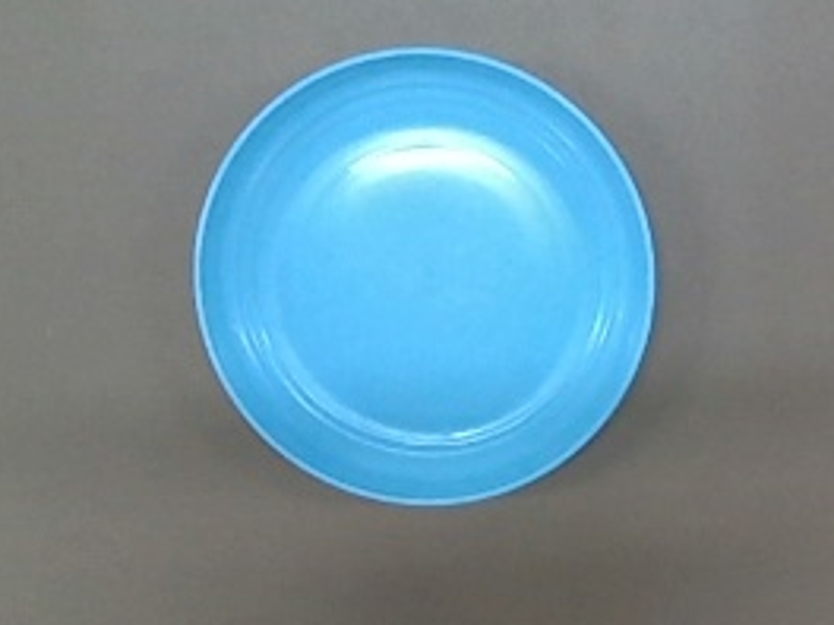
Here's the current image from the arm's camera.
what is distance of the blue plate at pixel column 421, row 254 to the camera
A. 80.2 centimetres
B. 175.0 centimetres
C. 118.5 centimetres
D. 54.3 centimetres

D. 54.3 centimetres

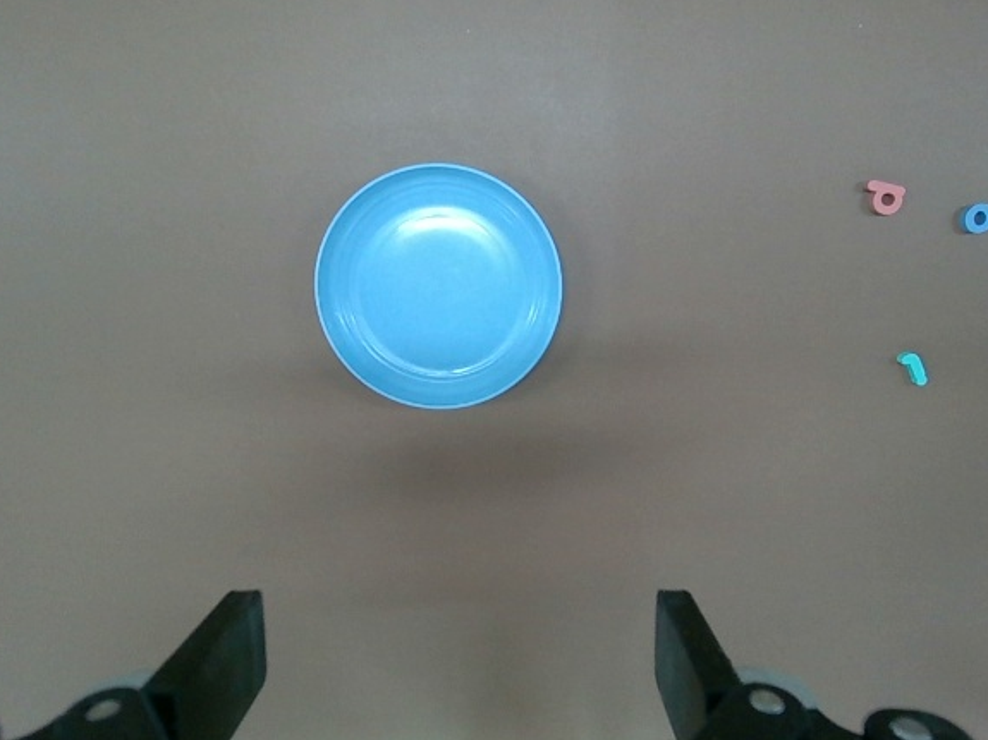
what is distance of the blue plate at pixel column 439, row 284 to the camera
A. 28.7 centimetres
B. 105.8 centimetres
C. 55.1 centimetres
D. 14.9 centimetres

C. 55.1 centimetres

